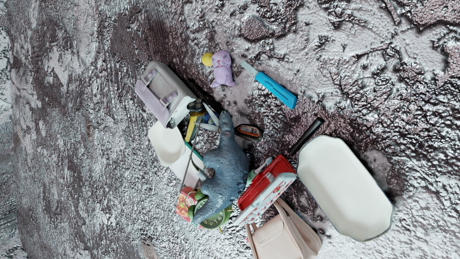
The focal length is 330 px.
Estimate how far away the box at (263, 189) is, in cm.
87.4
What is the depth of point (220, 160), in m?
0.904
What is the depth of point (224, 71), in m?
0.950
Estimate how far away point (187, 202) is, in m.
1.141
